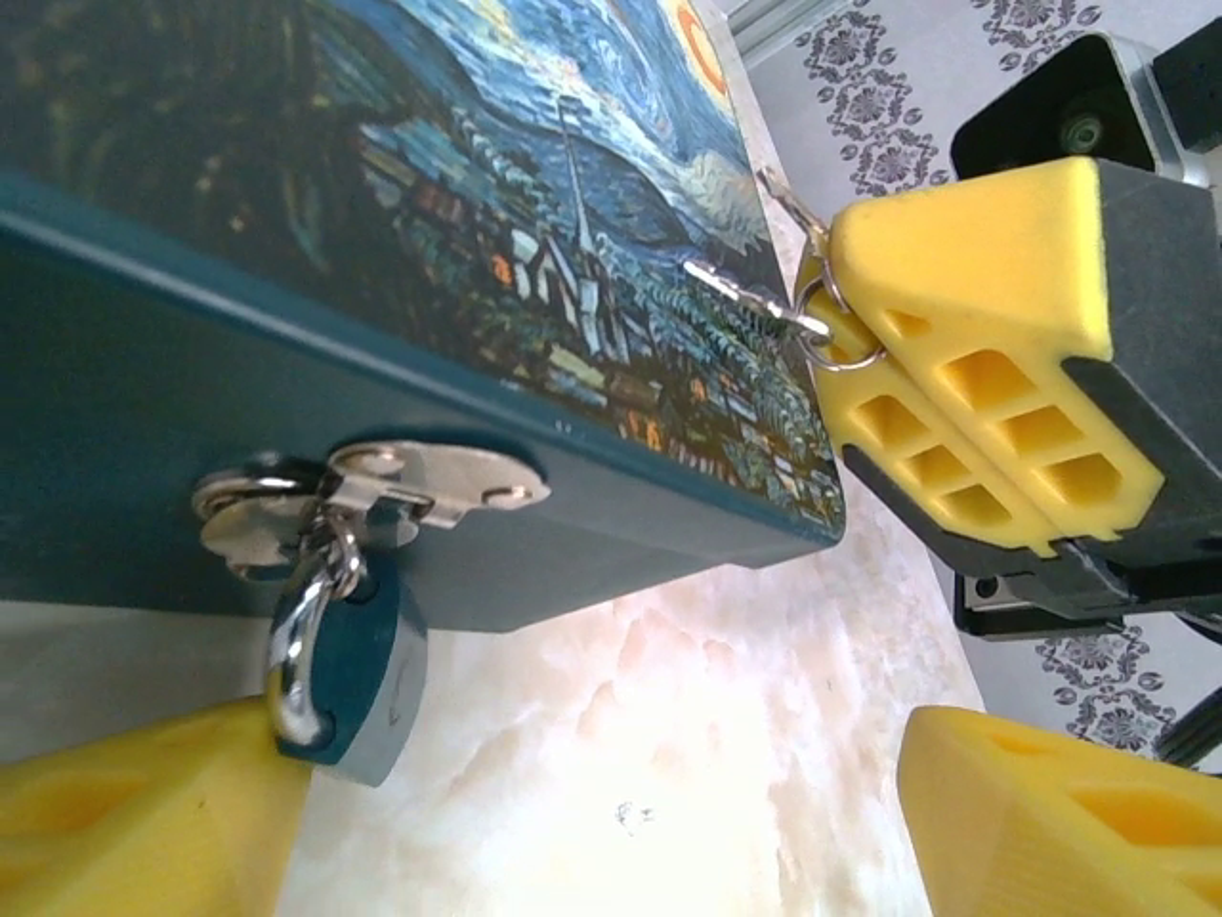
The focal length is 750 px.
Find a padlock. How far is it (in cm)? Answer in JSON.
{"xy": [354, 669], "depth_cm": 8.8}
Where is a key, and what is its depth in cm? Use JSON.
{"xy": [741, 291], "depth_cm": 11.4}
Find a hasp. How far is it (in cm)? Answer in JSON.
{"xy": [411, 478], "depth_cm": 6.7}
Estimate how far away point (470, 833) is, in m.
0.135
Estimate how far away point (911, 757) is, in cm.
9.2
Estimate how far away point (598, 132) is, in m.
0.094
